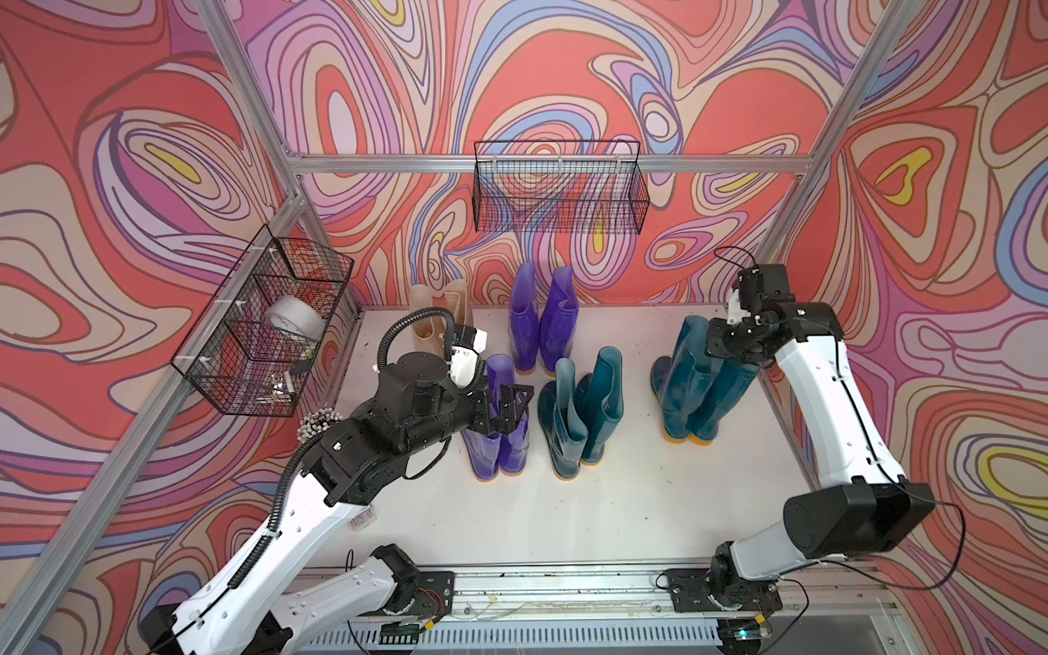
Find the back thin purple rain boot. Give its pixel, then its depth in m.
(523, 312), 0.854 m
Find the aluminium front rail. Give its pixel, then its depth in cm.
(492, 607), 74.2 cm
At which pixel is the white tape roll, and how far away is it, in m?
(295, 315), 0.752 m
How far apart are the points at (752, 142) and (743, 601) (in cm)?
93.5
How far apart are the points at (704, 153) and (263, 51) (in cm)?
92.9
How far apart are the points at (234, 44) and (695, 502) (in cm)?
127.0
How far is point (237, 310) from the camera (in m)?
0.722
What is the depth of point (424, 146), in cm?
90.7
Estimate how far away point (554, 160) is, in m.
0.888
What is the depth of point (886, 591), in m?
0.754
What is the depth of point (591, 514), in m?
0.851
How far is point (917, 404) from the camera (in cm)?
68.2
